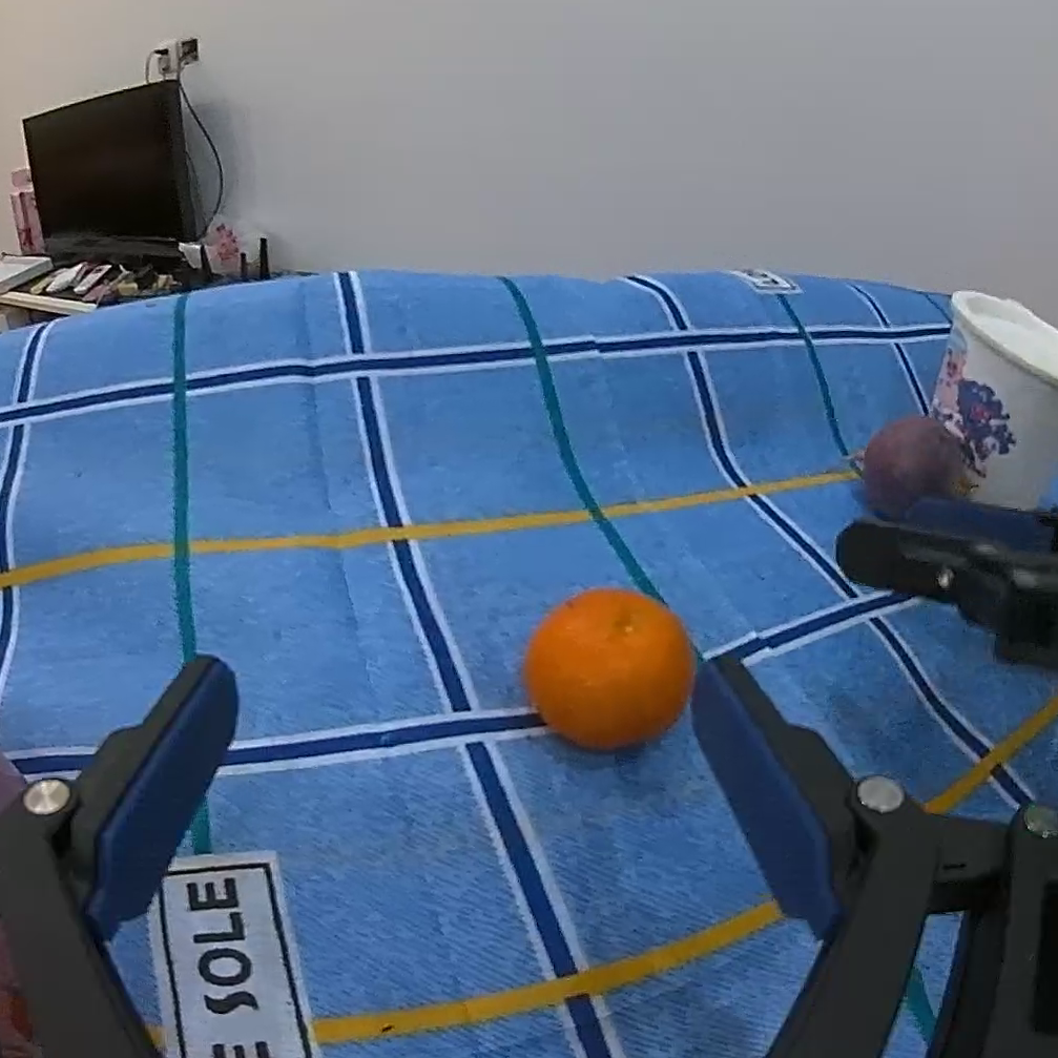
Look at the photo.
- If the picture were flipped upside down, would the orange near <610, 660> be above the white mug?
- Yes
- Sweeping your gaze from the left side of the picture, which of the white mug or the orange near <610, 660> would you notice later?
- The white mug
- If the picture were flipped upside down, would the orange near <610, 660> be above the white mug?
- Yes
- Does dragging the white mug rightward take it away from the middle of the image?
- Yes
